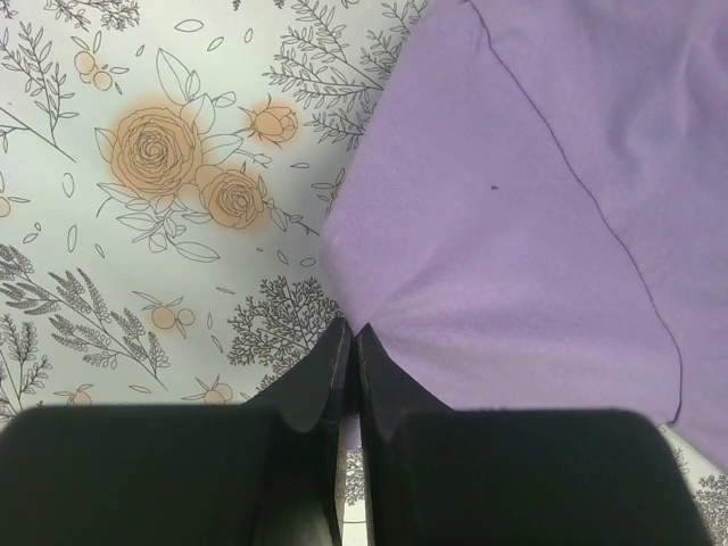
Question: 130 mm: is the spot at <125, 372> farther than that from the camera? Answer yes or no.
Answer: Yes.

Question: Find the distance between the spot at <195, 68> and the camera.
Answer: 198 mm.

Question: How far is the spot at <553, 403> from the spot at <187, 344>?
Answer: 179 mm.

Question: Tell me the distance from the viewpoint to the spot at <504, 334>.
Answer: 200 mm.

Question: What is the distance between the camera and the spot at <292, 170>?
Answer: 206 mm.

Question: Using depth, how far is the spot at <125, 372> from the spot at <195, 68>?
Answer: 148 mm.

